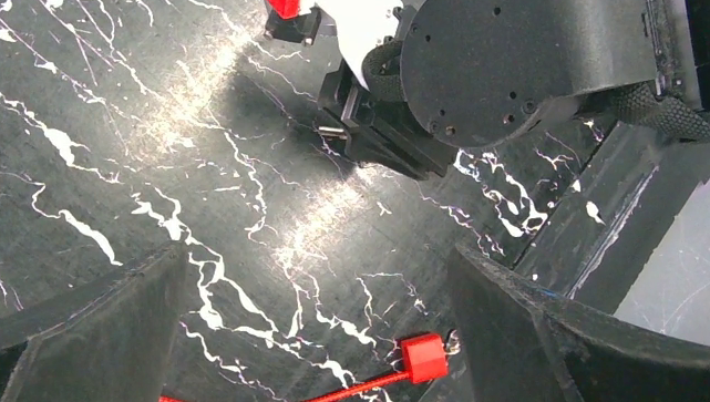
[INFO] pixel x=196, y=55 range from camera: 35cm
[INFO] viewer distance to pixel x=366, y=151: 33cm
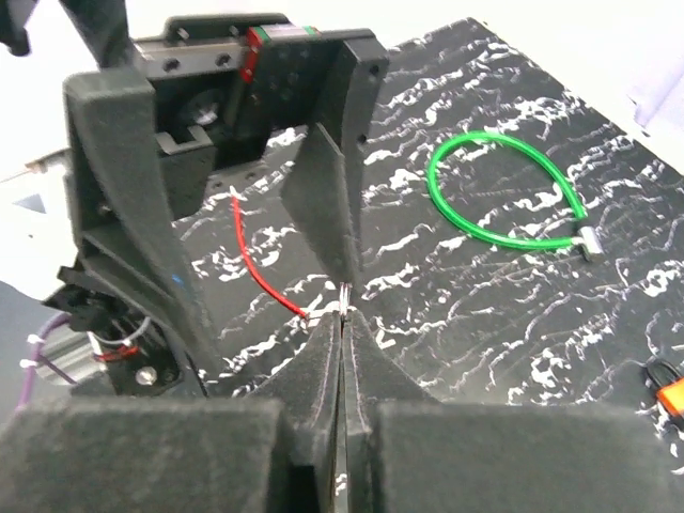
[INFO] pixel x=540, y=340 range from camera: 52cm
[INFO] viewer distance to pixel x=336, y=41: 19cm
